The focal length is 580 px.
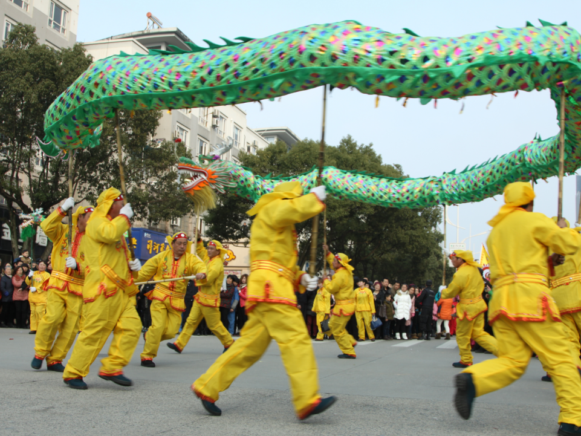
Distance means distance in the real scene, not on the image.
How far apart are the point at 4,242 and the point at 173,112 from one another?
13.7 m

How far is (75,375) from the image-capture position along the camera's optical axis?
525 cm

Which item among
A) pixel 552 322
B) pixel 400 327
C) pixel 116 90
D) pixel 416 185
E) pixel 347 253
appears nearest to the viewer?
pixel 552 322

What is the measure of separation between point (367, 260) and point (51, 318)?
2624 centimetres

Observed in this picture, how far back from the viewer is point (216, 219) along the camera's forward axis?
91.0 ft

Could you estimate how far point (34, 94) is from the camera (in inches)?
695

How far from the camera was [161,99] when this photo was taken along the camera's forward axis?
6510 mm

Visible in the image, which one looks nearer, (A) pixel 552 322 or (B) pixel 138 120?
(A) pixel 552 322

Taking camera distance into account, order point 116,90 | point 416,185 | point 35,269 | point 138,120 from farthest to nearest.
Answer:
point 138,120, point 35,269, point 416,185, point 116,90

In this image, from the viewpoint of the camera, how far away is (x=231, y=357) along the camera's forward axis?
4.30 metres

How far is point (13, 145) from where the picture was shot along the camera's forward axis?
18374mm

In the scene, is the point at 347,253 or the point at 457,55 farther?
the point at 347,253

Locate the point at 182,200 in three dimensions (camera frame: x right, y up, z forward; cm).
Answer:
(-411, 67, 2199)

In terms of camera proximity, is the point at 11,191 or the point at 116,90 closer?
the point at 116,90

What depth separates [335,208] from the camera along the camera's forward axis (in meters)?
25.1

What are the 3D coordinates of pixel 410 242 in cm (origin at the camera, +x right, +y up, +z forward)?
(603, -121, 2908)

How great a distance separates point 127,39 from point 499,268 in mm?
32664

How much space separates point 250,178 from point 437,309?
9788mm

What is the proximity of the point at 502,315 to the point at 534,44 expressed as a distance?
2769 millimetres

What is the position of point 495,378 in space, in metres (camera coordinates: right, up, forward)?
(1.44, -1.13, 4.09)

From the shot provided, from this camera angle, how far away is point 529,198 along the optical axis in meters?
4.59

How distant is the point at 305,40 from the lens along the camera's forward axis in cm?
573

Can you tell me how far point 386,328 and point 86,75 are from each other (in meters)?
12.0
